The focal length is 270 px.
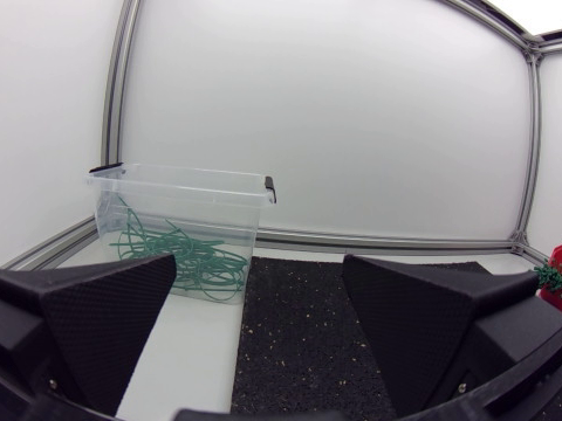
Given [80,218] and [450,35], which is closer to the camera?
[80,218]

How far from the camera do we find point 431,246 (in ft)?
2.143

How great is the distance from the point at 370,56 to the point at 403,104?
0.480 ft

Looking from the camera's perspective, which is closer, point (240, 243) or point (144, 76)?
point (240, 243)

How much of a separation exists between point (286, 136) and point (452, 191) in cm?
51.2

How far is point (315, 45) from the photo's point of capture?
21.05 inches

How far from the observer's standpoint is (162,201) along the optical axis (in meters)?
0.318

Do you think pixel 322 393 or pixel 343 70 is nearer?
pixel 322 393

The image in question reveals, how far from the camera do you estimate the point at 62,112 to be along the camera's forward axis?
34.9cm

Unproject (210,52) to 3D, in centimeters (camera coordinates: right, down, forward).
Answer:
(-16.0, -37.0, 52.4)

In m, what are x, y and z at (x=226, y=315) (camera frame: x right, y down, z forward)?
(-0.074, 0.148, 0.347)

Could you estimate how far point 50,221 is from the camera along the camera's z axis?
1.192 feet

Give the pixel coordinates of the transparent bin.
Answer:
(182, 186)

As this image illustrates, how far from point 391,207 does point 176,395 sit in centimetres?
63.2

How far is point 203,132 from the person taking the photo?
579mm

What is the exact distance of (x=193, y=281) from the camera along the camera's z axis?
1.190ft

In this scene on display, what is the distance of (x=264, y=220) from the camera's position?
64.6 cm

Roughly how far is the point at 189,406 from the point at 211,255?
0.673 ft
